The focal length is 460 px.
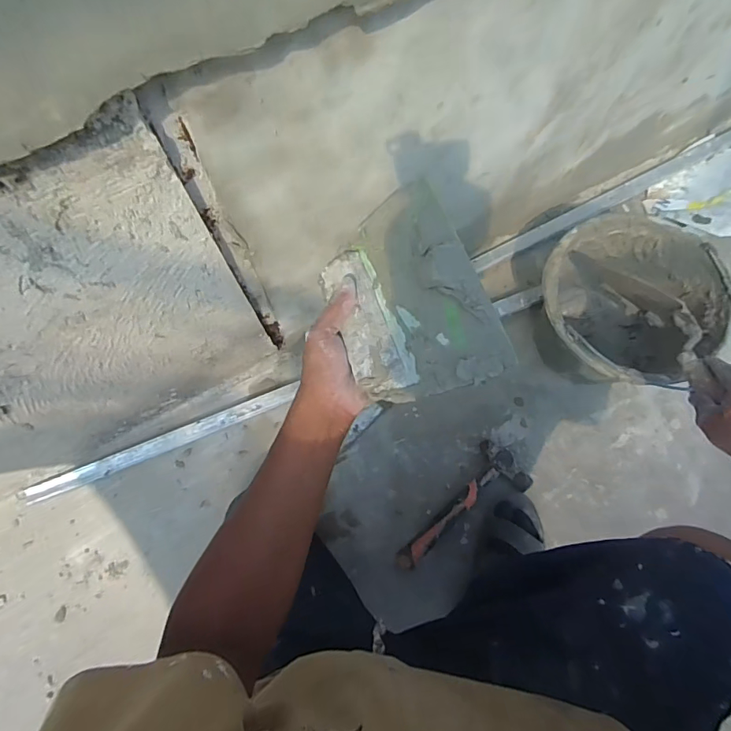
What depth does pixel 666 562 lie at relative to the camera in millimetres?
362

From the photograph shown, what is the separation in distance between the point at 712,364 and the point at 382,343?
432 millimetres

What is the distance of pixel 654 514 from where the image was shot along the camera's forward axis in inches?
31.09

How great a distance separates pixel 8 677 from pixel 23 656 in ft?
0.12

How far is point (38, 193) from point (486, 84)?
483mm

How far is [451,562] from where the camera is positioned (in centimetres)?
78.1

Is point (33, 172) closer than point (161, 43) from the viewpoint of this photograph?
No

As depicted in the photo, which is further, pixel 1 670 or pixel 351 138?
pixel 1 670

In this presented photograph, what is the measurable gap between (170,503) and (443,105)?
0.76 m

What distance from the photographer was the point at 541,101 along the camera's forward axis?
629 mm

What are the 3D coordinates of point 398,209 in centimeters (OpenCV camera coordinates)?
(3.2, -15.3, 44.5)

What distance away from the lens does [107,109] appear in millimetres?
347

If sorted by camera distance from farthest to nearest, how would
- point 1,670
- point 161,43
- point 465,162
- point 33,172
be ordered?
point 1,670 > point 465,162 > point 33,172 > point 161,43

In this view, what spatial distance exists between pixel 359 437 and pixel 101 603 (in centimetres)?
51.7

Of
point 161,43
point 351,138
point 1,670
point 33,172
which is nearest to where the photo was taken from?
point 161,43

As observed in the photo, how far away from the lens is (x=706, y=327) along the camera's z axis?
73.0 centimetres

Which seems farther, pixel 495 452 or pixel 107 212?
pixel 495 452

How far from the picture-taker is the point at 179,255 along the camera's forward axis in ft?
1.71

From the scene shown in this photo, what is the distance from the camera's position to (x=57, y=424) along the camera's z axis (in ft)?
2.26

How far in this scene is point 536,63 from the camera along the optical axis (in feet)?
1.83

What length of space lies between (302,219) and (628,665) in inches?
21.93

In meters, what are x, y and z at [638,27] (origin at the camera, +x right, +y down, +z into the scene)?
(0.358, -0.444, 0.599)

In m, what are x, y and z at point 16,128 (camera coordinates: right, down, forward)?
(-0.225, -0.154, 0.295)
